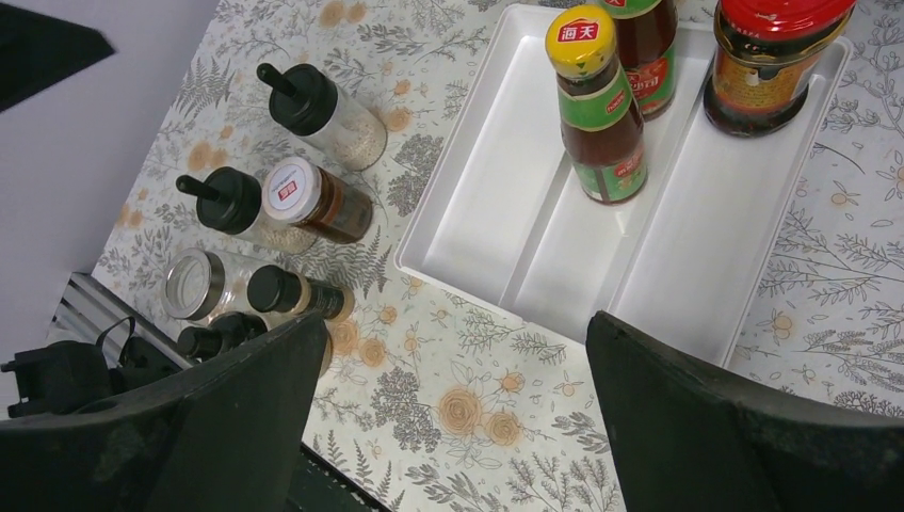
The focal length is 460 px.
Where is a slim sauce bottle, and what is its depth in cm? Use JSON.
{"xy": [597, 104], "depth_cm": 25.1}
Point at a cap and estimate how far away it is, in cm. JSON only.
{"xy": [582, 29], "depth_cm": 21.9}
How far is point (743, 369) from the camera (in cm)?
32.6
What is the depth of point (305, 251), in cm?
51.8
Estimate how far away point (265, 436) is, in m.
0.104
